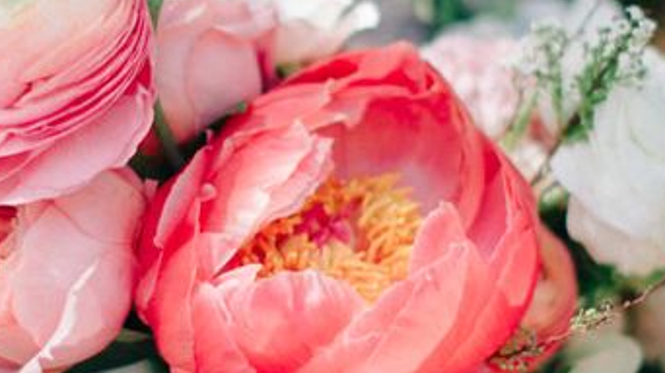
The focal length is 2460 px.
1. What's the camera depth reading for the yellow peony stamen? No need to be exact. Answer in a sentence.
The image puts the yellow peony stamen at a depth of 75 cm.
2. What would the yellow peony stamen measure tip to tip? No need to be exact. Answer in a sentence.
At its longest, the yellow peony stamen measures roughly 6 cm.
